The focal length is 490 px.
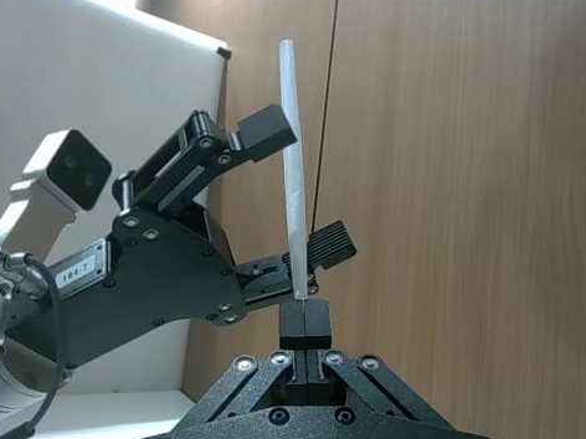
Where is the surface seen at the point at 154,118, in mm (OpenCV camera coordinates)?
(-250, -183, 864)

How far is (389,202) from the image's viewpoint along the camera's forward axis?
53.7 cm

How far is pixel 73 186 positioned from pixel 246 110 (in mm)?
582

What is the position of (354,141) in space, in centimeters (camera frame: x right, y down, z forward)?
(7.4, -9.5, 59.6)

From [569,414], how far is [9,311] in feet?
1.22

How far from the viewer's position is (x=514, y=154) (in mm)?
421

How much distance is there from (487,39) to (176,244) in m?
0.39

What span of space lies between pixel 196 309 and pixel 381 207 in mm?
347

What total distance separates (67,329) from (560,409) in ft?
1.12

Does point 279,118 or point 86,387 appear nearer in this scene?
point 279,118

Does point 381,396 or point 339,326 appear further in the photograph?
point 339,326

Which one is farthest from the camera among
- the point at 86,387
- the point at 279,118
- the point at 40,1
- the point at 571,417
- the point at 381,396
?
the point at 86,387

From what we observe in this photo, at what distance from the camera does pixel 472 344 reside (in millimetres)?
433

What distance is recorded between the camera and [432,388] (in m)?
0.46

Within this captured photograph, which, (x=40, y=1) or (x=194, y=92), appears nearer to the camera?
(x=40, y=1)

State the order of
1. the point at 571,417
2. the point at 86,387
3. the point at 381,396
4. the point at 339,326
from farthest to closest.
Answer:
the point at 86,387 > the point at 339,326 > the point at 571,417 > the point at 381,396

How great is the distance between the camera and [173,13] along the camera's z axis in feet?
4.12

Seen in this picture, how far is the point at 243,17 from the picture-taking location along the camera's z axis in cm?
89.5

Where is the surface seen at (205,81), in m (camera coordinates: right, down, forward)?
(-0.167, -0.264, 0.915)

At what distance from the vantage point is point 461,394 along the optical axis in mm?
434

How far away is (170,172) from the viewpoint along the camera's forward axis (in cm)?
18.4

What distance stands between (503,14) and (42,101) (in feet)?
2.20

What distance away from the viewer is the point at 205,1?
1.07 meters
